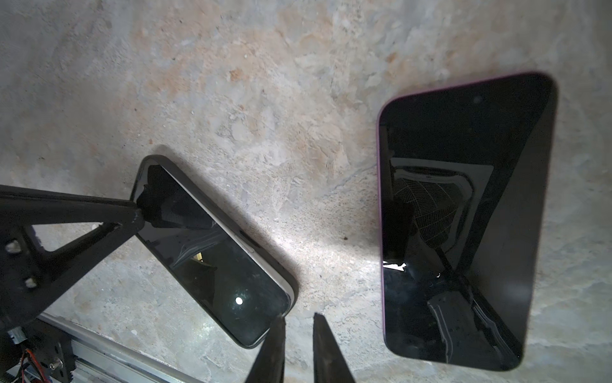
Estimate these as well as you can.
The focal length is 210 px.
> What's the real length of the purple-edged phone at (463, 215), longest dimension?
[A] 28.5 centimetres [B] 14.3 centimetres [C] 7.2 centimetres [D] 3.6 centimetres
B
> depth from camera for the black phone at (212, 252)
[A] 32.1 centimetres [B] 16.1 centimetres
B
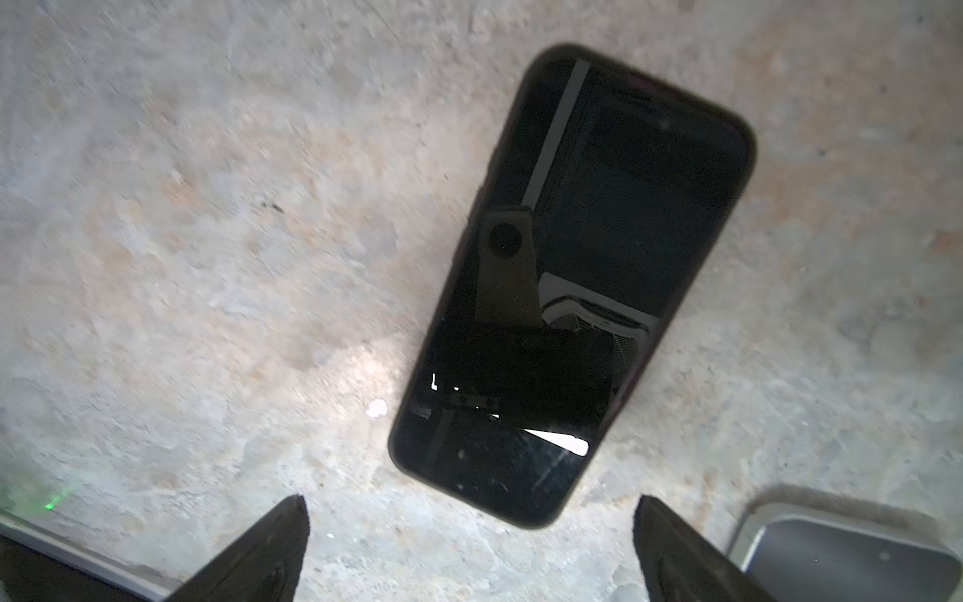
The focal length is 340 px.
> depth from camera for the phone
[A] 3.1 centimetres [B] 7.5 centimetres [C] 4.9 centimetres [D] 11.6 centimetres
D
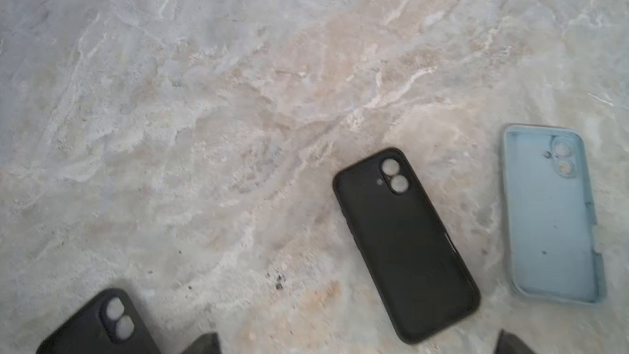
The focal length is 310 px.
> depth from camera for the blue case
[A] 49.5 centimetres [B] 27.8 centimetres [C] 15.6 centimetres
B
